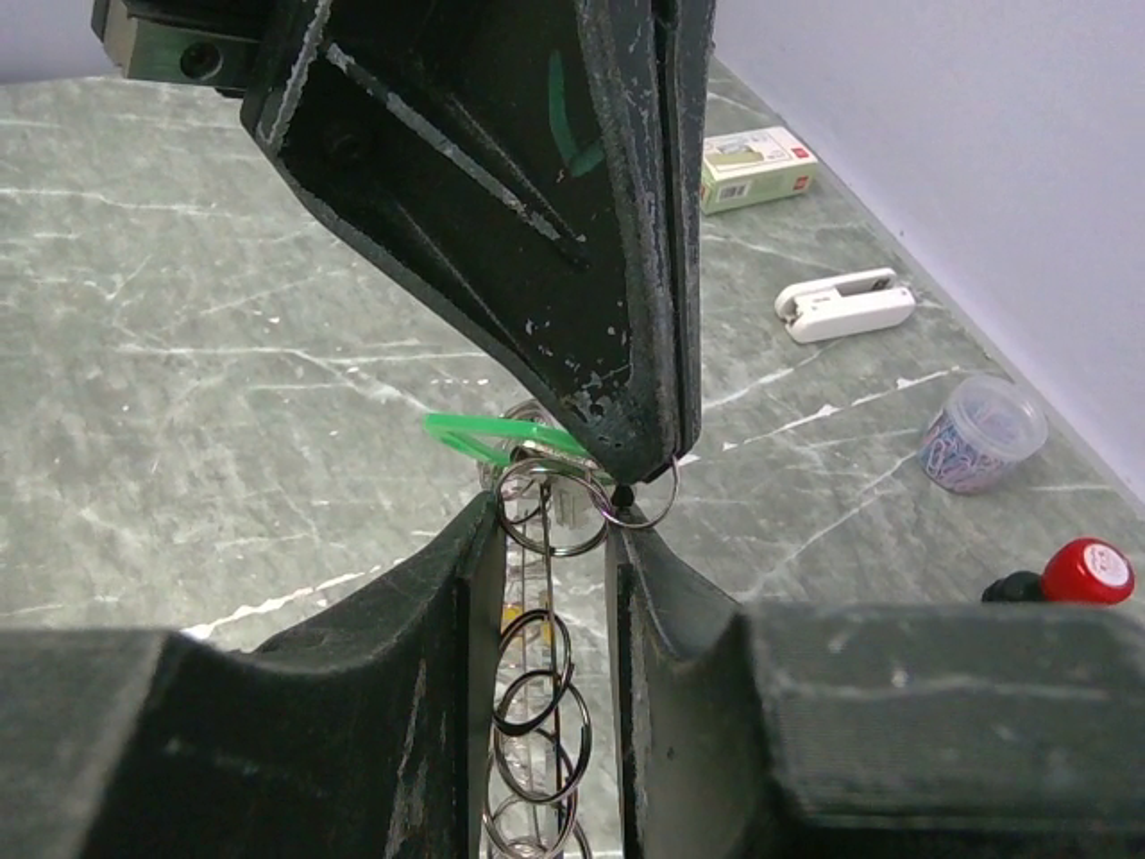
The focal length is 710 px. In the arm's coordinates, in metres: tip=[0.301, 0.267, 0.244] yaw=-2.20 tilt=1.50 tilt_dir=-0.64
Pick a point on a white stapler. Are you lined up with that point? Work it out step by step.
White stapler: at (825, 308)
Where the gripper would land if lowered vertically: (571, 504)
Offset right in the picture ~ 0.205 m
Offset up in the picture ~ 0.289 m
Picture right, in the arm's axes = (cos(yaw), sin(yaw)) = (cos(-2.20), sin(-2.20)) = (-0.589, -0.808)
Picture up, in the arm's axes = (-sin(yaw), cos(yaw)) = (0.808, -0.589)
Move = offset right * picture right + offset up * picture up = 0.205 * (-0.589, -0.808) + 0.289 * (0.808, -0.589) = (0.113, -0.336) m
Target = tip + move = (0.301, 0.267) + (0.113, -0.336) = (0.414, -0.069) m
Length of the move = sqrt(0.113**2 + (-0.336)**2) = 0.354 m
Lined up (within 0.02 m)? 0.354 >= 0.02, so no
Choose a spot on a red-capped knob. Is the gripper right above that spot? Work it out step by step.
Red-capped knob: at (1086, 571)
Where the gripper would land if lowered vertically: (571, 504)
Offset right in the picture ~ 0.284 m
Offset up in the picture ~ 0.073 m, after correcting for the viewing angle (in raw pixels, the point is below the landing spot)
Picture right, in the arm's axes = (cos(yaw), sin(yaw)) = (cos(-2.20), sin(-2.20)) = (-0.589, -0.808)
Picture up, in the arm's axes = (-sin(yaw), cos(yaw)) = (0.808, -0.589)
Move = offset right * picture right + offset up * picture up = 0.284 * (-0.589, -0.808) + 0.073 * (0.808, -0.589) = (-0.108, -0.272) m
Target = tip + move = (0.301, 0.267) + (-0.108, -0.272) = (0.193, -0.005) m
Length of the move = sqrt((-0.108)**2 + (-0.272)**2) = 0.293 m
Lined up (within 0.02 m)? 0.293 >= 0.02, so no
